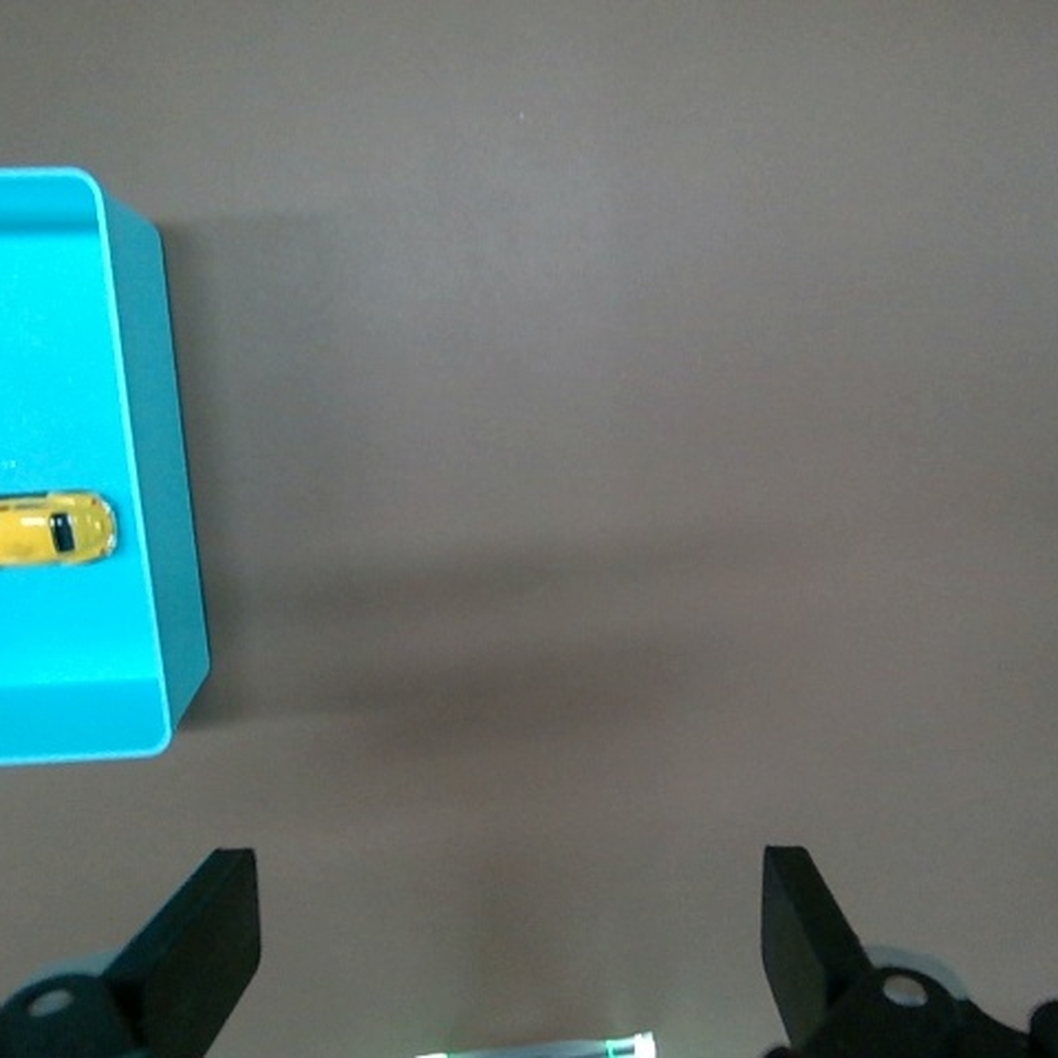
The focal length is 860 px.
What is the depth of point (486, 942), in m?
0.655
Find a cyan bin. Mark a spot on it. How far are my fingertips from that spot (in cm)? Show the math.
Where the fingertips would meet: pixel (513, 861), depth ≈ 16.4 cm
Cyan bin: pixel (157, 532), depth ≈ 47.7 cm
Forward = object depth - fingertip depth = 47.7 - 16.4 = 31.3 cm
Right of the fingertips ≈ -21.9 cm
Down from the fingertips ≈ -6.6 cm
Total distance = √(forward² + right² + down²) = √(31.3² + (-21.9)² + (-6.6)²) = 38.8 cm
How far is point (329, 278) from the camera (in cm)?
54.5
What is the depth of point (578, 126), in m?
0.538
